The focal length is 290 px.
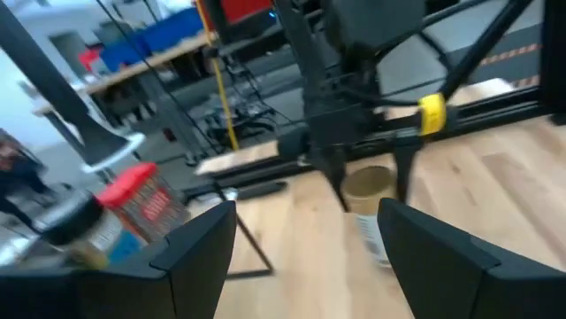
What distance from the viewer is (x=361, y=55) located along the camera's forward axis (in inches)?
9.38

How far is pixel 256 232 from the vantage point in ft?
1.73

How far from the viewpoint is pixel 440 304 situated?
0.07 meters

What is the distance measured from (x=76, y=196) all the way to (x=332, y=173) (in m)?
0.25

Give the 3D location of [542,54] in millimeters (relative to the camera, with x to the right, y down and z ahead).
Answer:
(404, -169, 445)

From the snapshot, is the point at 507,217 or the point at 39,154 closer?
the point at 507,217

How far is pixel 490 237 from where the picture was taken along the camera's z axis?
0.35m

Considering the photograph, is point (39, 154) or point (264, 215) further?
point (39, 154)

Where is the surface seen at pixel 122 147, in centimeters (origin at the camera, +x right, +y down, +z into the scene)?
(-100.7, -9.3, 176.1)

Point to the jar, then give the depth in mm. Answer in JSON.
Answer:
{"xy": [371, 199], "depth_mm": 292}

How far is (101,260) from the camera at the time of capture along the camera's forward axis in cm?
23.3

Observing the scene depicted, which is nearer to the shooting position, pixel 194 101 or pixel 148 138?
pixel 194 101

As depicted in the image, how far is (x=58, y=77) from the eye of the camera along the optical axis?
1539 mm

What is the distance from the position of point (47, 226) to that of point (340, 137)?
0.25 metres

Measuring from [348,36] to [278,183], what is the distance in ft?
1.39

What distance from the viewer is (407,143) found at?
0.27m

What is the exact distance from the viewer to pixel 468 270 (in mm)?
61

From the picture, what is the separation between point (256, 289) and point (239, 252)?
9.2 centimetres
